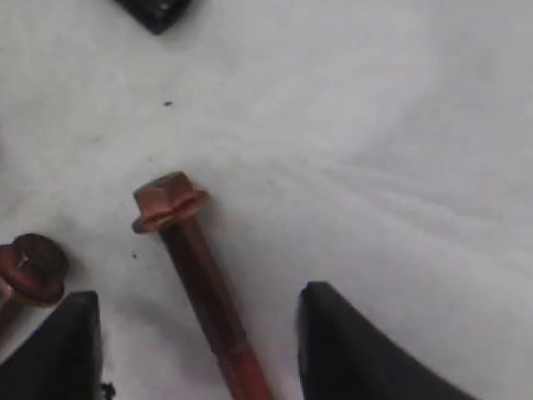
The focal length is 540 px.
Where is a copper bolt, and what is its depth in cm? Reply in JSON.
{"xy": [169, 201], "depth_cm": 12.7}
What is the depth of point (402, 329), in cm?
13.2
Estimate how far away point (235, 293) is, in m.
0.14
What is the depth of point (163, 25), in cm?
12.6
